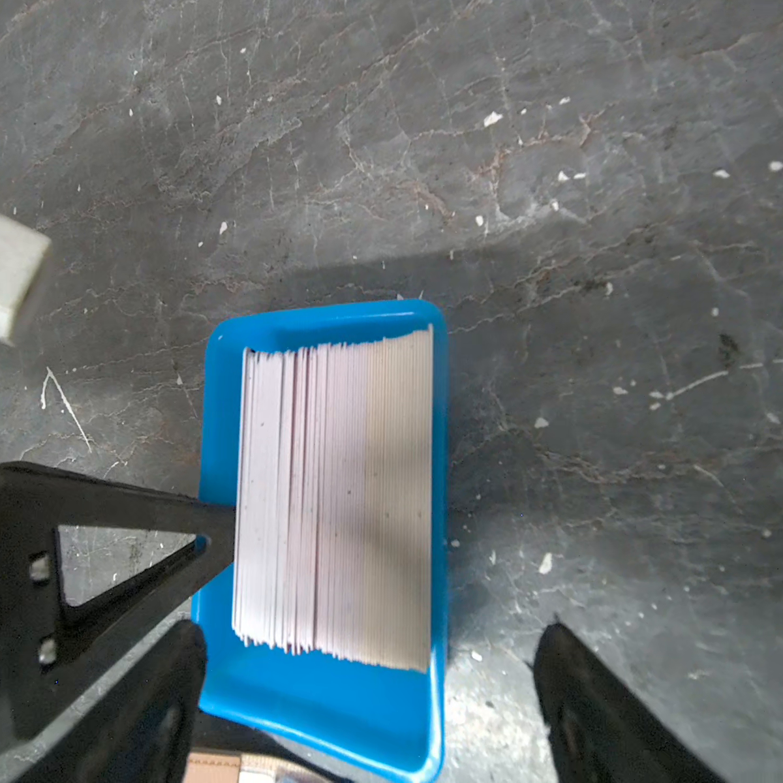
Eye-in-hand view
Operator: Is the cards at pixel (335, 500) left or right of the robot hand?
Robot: left
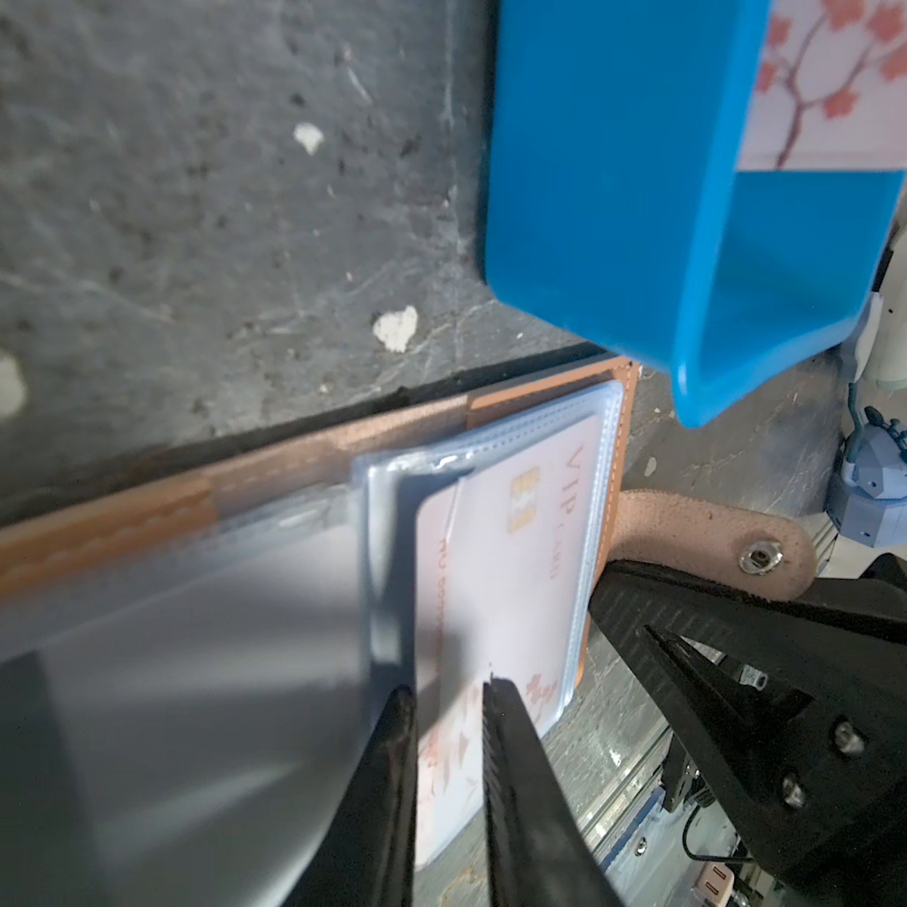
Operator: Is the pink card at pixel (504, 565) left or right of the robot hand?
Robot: right
